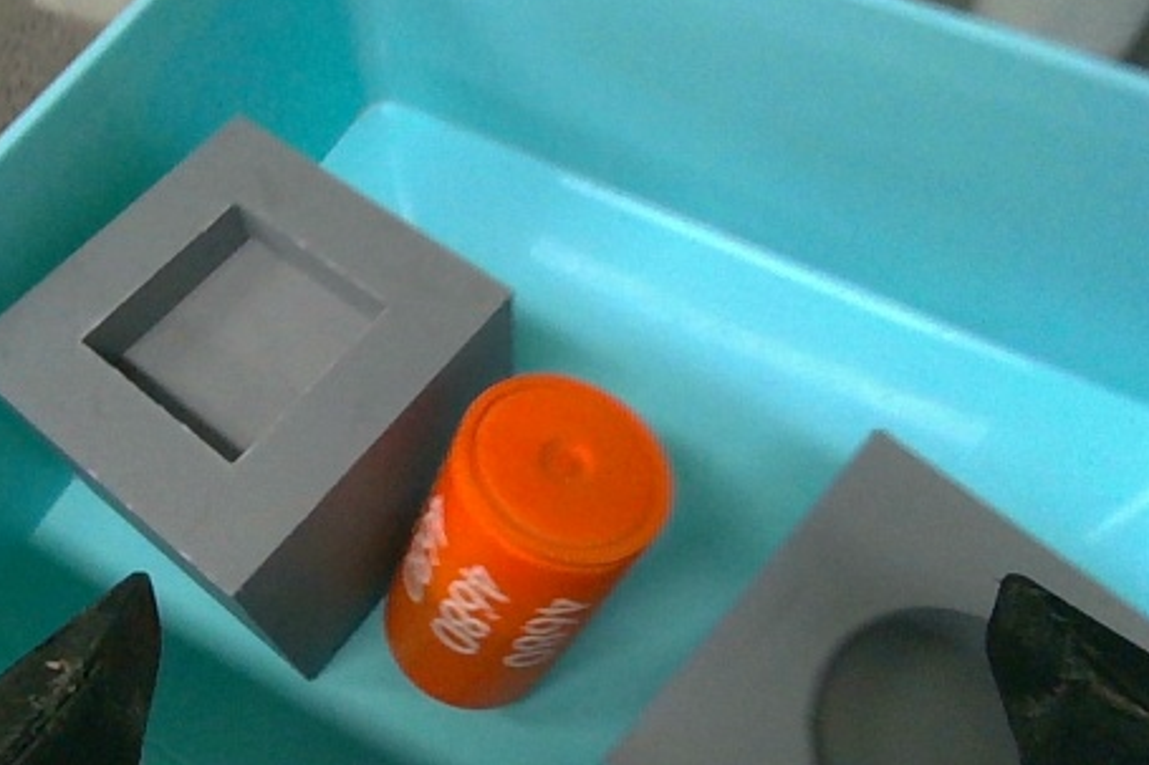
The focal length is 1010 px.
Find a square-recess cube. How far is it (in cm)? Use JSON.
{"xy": [258, 357], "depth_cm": 23.3}
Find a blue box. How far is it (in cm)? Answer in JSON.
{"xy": [799, 205], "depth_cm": 29.7}
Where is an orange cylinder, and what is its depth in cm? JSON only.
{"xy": [551, 496], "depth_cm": 18.1}
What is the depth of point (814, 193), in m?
0.29
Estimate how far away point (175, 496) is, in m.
0.20
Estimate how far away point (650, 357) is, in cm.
30.6
